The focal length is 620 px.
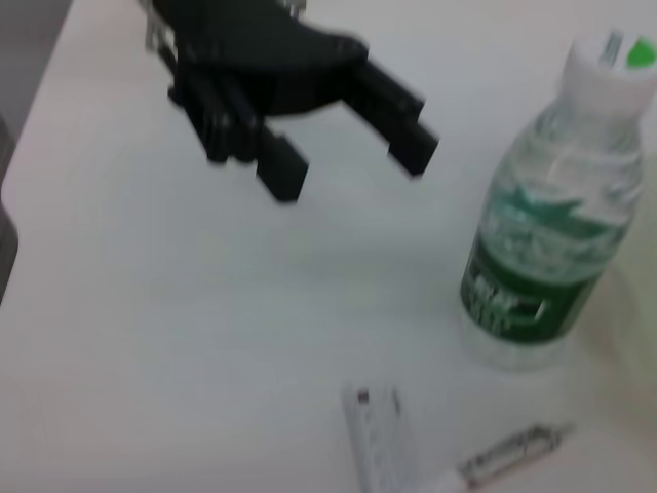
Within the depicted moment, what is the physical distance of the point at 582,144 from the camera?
23.3 cm

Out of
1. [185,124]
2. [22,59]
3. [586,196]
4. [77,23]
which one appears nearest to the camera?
[586,196]

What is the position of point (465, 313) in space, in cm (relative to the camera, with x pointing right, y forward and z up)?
(6.7, 32.0, -3.4)

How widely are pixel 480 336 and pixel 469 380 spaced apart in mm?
25

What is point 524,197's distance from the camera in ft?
0.830

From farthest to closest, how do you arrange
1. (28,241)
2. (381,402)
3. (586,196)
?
(28,241)
(381,402)
(586,196)

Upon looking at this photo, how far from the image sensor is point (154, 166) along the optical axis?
0.420 metres

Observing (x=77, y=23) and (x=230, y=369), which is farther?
(x=77, y=23)

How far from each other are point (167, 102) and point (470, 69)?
240 mm

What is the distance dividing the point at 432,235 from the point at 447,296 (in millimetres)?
46

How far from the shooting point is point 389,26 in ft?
1.791

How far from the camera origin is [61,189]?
0.403 m

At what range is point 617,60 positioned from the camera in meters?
0.218

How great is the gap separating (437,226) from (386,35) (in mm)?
225

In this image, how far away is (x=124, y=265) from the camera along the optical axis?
1.195 feet

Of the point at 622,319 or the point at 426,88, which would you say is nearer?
the point at 622,319

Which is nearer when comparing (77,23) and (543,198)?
(543,198)

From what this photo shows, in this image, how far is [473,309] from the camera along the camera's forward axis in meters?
0.308

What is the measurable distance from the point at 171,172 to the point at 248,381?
16.8 cm

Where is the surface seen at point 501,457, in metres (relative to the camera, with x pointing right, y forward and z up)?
(0.078, 0.295, -0.099)

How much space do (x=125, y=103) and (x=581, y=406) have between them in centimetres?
37.1

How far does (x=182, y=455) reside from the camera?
0.293m

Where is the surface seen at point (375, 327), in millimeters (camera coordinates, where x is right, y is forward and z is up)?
(22, 339, -43)
